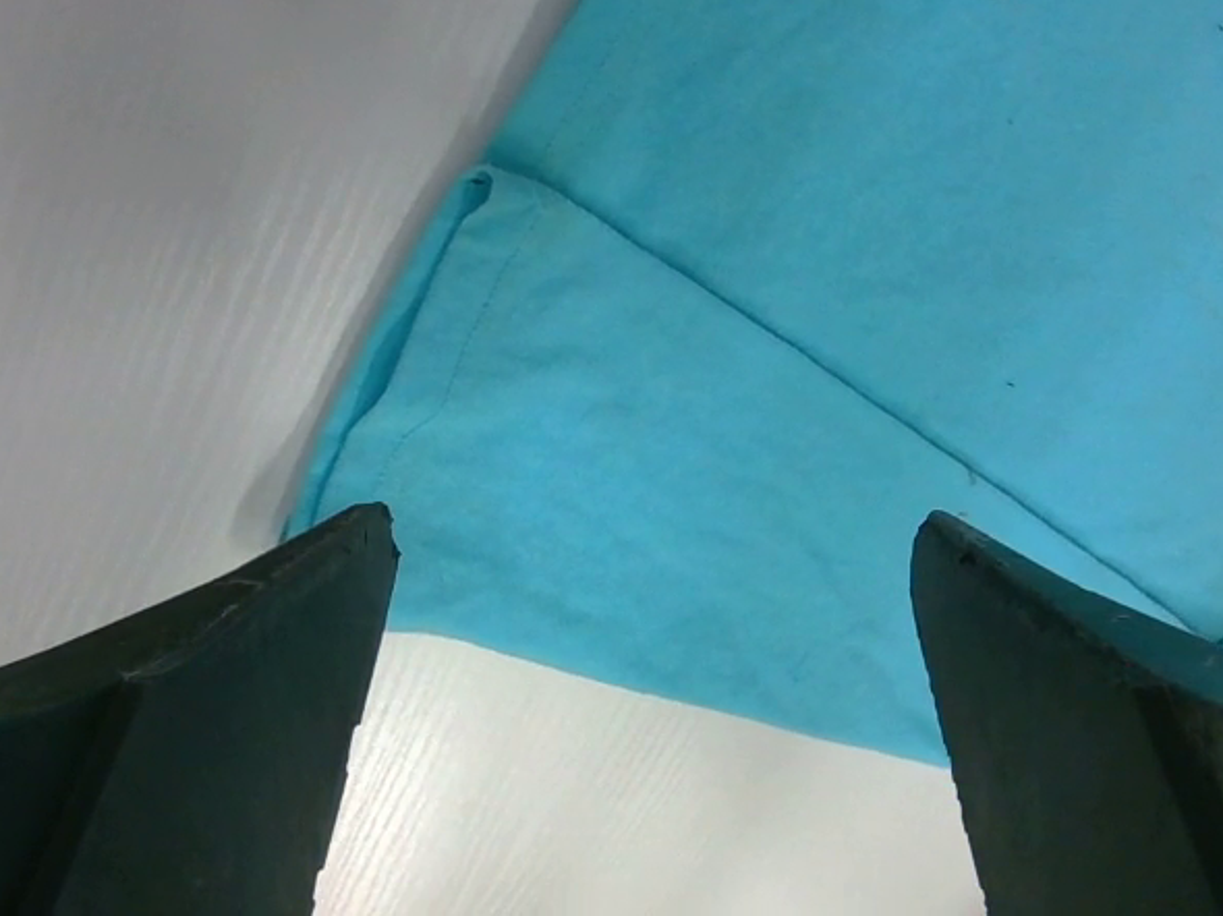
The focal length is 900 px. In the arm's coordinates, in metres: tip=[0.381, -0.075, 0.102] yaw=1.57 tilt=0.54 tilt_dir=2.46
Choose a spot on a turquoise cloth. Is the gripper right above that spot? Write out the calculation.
Turquoise cloth: at (1045, 185)
Where the gripper would land: (523, 357)
Gap right in the picture ≈ 0.148 m
Gap up in the picture ≈ 0.032 m
Picture right, in the arm's axes = (cos(yaw), sin(yaw)) = (cos(1.57), sin(1.57)) = (0.001, 1.000)
Picture up, in the arm's axes = (-sin(yaw), cos(yaw)) = (-1.000, 0.001)
Move = gap right × picture right + gap up × picture up = 0.148 × (0.001, 1.000) + 0.032 × (-1.000, 0.001) = (-0.032, 0.148) m
Goal = tip + move = (0.381, -0.075) + (-0.032, 0.148) = (0.349, 0.073) m
Length of the move = √((-0.032)² + 0.148²) = 0.151 m
Lined up (within 0.02 m)? 0.151 ≥ 0.02, so no
